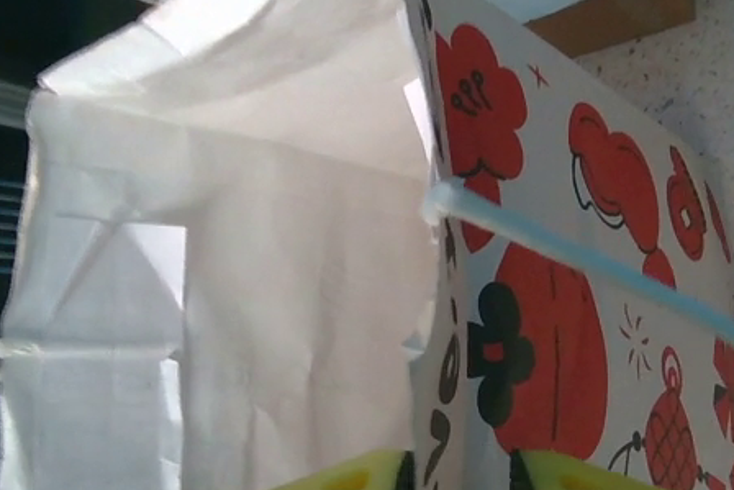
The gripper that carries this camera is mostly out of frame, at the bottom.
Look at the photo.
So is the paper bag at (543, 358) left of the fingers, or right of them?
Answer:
Right.
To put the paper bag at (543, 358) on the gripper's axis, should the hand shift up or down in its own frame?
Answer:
Down.
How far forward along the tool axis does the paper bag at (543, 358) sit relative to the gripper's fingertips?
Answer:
2.3 inches.
